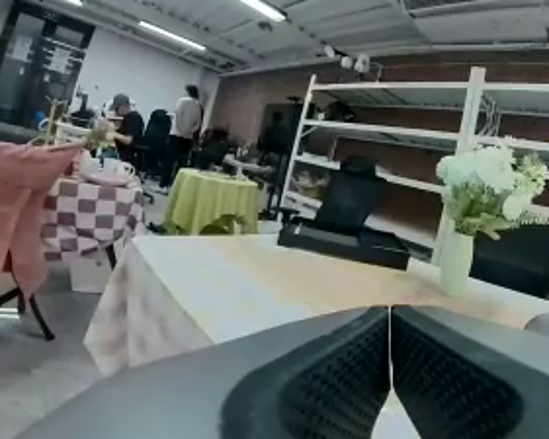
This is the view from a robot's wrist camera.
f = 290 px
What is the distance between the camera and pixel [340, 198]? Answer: About 2107 mm
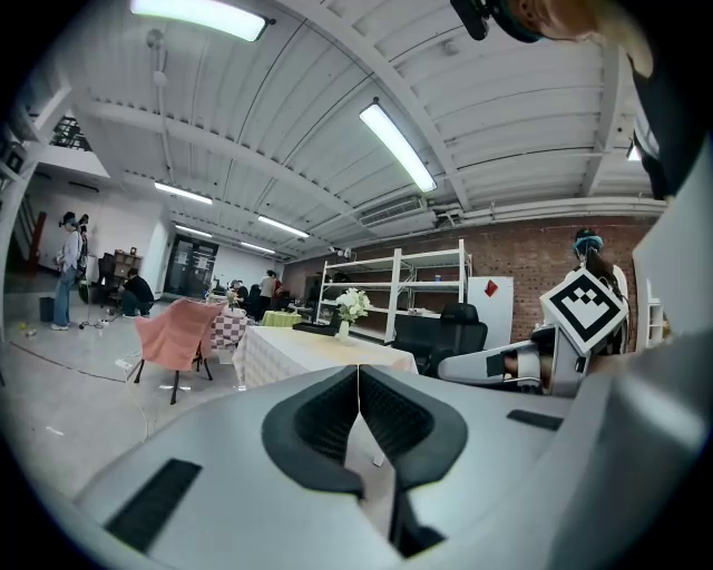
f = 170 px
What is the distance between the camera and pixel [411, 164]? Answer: About 1483 mm
